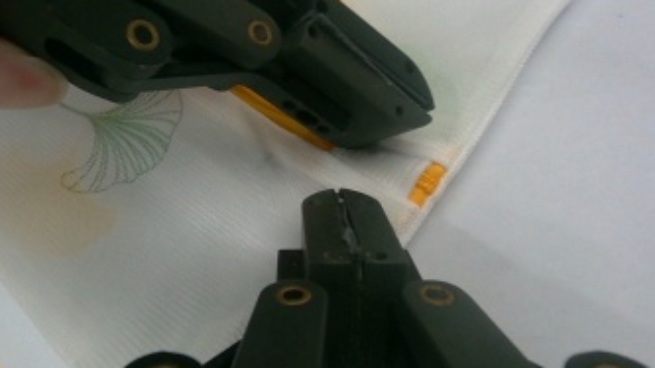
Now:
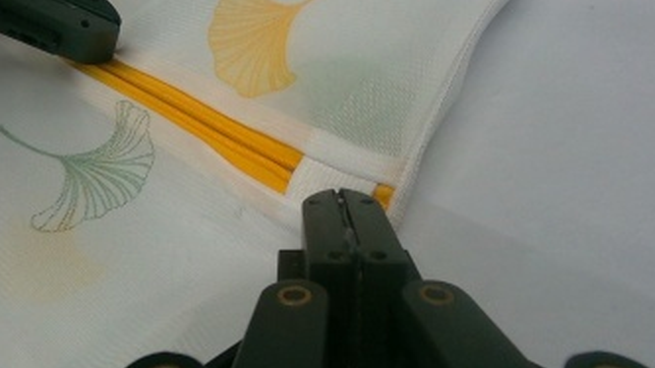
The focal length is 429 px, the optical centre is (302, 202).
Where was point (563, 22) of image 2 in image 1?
[601, 32]
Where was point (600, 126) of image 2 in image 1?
[630, 130]
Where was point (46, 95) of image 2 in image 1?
hidden
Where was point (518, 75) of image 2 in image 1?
[557, 75]
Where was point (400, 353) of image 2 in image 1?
on the gripper
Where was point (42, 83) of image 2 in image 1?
hidden
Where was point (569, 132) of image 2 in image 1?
[602, 132]
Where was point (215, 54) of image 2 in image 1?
hidden
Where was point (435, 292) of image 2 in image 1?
on the gripper
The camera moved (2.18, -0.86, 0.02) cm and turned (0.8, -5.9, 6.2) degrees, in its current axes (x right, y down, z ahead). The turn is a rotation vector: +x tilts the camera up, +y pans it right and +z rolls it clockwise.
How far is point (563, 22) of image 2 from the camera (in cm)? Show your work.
In image 1: (601, 32)
Lens distortion: small
Without the rotation = (601, 32) rotated by (-0.8, 5.9, -6.2) degrees = (648, -10)
Shift in x = 648 − 563 = 85 px
Pixels from centre = 648 − 302 = 346 px
Depth = (focal length × move right − pixels from centre × move ahead) / shift = (429 × 2.18 − 346 × 0.02) / 85 = (935.22 − 6.92) / 85 = 928.3 / 85 = 10.9 cm
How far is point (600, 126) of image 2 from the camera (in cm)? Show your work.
In image 1: (630, 130)
Lens distortion: small
Without the rotation = (630, 130) rotated by (-0.8, 5.9, -6.2) degrees = (694, 89)
Shift in x = 694 − 600 = 94 px
Pixels from centre = 694 − 302 = 392 px
Depth = (focal length × move right − pixels from centre × move ahead) / shift = (429 × 2.18 − 392 × 0.02) / 94 = (935.22 − 7.84) / 94 = 927.38 / 94 = 9.9 cm
